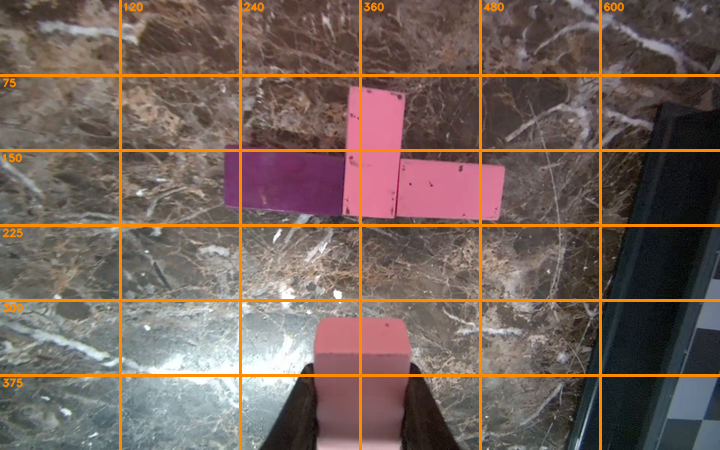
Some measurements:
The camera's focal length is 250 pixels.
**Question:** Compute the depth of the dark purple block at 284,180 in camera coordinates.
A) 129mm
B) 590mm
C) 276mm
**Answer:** A

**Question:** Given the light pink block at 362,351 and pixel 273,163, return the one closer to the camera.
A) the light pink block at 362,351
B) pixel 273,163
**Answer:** A

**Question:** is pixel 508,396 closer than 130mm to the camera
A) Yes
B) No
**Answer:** B

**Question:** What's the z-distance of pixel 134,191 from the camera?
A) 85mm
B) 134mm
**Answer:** B

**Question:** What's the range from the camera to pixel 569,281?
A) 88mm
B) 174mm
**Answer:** B

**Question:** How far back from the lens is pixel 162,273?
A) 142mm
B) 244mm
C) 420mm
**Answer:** A

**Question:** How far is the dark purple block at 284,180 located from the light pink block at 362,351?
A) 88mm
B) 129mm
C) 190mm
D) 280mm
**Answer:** A

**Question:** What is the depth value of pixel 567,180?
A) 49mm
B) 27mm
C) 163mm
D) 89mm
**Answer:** C

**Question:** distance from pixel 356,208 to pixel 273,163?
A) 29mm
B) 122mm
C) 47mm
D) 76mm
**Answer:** C

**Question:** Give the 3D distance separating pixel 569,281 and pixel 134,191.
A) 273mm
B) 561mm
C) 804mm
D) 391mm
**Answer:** A

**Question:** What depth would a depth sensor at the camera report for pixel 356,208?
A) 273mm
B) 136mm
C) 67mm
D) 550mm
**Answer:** B

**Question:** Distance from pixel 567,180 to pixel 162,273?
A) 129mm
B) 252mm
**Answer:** B

